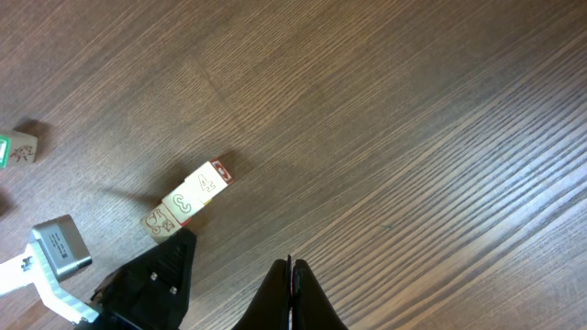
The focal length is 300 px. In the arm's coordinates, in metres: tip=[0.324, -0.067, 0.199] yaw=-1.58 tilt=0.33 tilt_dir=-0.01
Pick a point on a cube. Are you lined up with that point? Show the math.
Cube: at (16, 142)
Going straight down, the gripper lands at: (291, 177)
Gap right in the image ≈ -0.265 m
Gap up in the image ≈ 0.036 m
Image right, in the arm's axes = (cos(yaw), sin(yaw)) = (cos(-1.58), sin(-1.58)) = (-0.009, -1.000)
Image up, in the arm's axes = (-sin(yaw), cos(yaw)) = (1.000, -0.009)
Move = gap right × image right + gap up × image up = -0.265 × (-0.009, -1.000) + 0.036 × (1.000, -0.009) = (0.038, 0.265) m
Target = tip + move = (0.324, -0.067) + (0.038, 0.265) = (0.362, 0.198) m
Length of the move = √(0.038² + 0.265²) = 0.268 m
Lined up (within 0.02 m)? 0.268 ≥ 0.02, so no
